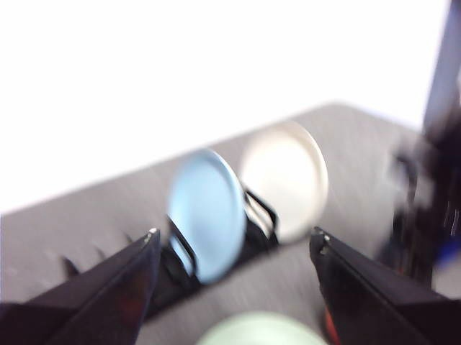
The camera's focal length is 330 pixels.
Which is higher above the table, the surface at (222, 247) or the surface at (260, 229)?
the surface at (222, 247)
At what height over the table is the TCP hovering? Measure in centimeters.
36.1 cm
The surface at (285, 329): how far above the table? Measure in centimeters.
2.1 cm
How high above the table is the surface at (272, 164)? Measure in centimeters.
10.6 cm
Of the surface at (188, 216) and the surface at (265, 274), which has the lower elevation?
the surface at (265, 274)
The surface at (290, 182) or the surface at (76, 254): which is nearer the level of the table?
the surface at (76, 254)
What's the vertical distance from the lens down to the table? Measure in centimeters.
45.9 cm
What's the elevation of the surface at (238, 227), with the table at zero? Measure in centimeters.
13.1 cm
